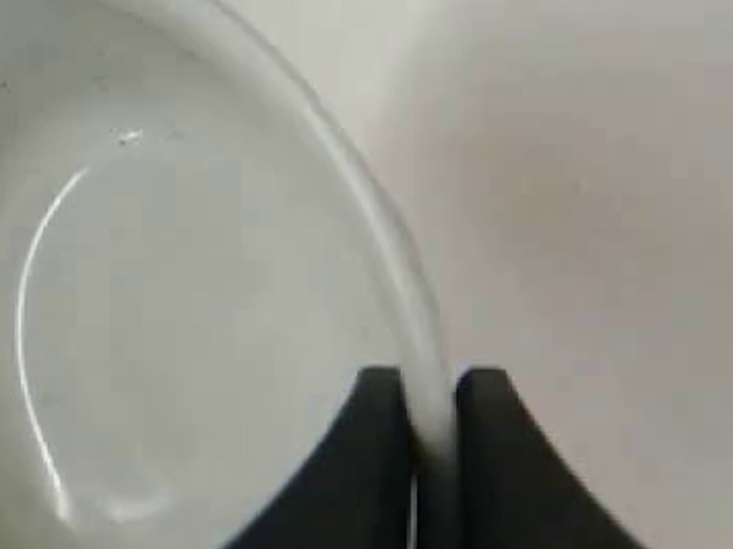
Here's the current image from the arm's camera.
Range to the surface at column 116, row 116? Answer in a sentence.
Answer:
The camera is 15.4 centimeters from the surface at column 116, row 116.
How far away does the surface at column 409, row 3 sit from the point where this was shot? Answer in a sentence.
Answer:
It's about 27.1 centimeters away.
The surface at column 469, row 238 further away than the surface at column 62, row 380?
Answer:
Yep.
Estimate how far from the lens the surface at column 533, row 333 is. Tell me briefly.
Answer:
Around 27.3 centimeters.
